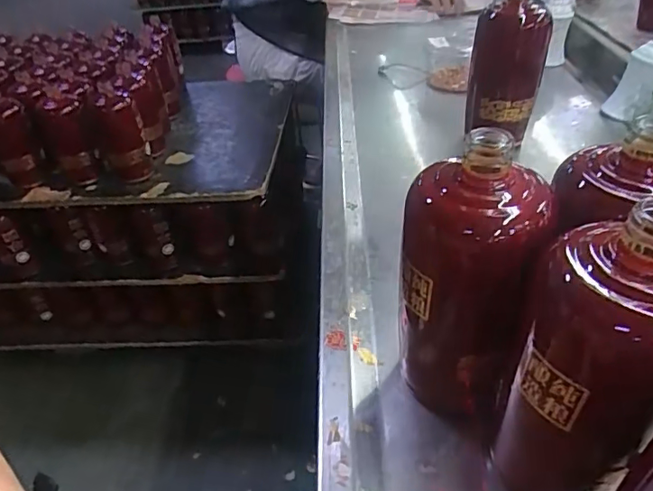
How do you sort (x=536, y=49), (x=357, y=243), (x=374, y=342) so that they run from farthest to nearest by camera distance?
(x=536, y=49) > (x=357, y=243) > (x=374, y=342)

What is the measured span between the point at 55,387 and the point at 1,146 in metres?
0.583

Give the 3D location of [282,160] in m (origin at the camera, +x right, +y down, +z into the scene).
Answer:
(-0.134, -0.261, 1.560)

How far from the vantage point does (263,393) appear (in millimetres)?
1230

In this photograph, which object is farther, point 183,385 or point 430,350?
point 183,385

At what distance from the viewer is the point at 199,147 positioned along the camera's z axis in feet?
3.690

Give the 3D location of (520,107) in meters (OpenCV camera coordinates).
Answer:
(0.243, -0.172, 0.637)

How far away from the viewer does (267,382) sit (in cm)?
122.6

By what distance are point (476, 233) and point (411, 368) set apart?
15.5 centimetres

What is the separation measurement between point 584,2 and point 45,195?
122.1 cm

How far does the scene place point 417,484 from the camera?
318 millimetres

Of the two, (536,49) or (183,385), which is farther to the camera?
(183,385)

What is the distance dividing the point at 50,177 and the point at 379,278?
80.2cm

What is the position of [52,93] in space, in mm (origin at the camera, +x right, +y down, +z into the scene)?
(-502, -279, 935)

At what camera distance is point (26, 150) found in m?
0.970

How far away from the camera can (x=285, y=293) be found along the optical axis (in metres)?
1.135

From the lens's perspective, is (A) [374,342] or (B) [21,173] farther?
(B) [21,173]

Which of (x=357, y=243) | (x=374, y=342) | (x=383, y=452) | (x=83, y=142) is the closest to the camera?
(x=383, y=452)

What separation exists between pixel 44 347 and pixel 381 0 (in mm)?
1217

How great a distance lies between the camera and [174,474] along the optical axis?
41.91 inches

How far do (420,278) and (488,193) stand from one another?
0.197 feet

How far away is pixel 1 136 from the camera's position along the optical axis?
964mm

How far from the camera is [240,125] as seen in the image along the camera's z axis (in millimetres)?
1161
